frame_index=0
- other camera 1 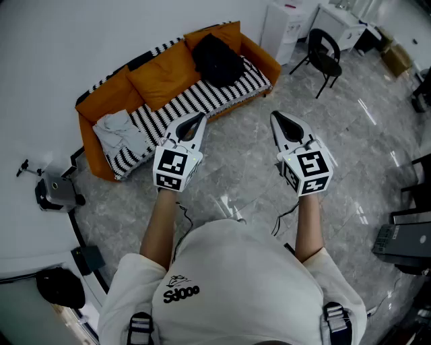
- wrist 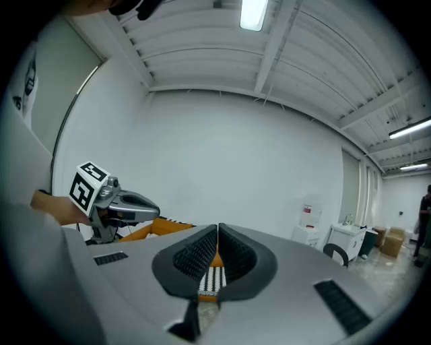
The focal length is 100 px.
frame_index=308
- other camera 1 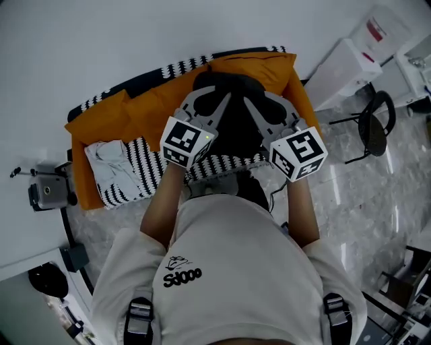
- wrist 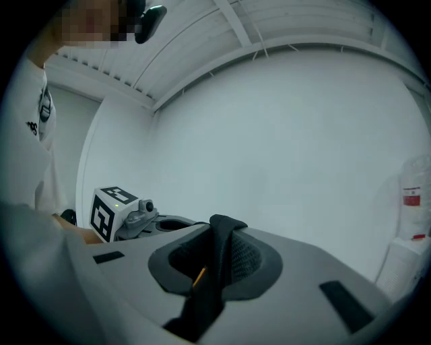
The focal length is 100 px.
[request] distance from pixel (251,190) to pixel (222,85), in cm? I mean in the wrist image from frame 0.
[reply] Roughly 176 centimetres.
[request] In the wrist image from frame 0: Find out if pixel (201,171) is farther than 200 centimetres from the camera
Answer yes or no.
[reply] No
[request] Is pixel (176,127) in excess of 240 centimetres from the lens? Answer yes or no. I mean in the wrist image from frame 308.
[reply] No
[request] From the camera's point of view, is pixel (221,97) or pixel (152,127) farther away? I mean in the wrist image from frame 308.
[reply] Pixel (152,127) is deeper.
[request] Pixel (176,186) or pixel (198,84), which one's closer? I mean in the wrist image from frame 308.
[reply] Pixel (176,186) is the nearer one.
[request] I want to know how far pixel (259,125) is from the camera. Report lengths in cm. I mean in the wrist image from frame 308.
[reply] Its depth is about 75 centimetres.
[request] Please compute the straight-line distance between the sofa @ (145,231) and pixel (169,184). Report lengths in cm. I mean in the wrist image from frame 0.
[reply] Looks like 74 centimetres.
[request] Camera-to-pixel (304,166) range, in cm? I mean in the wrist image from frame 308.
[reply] Maybe 54 centimetres.
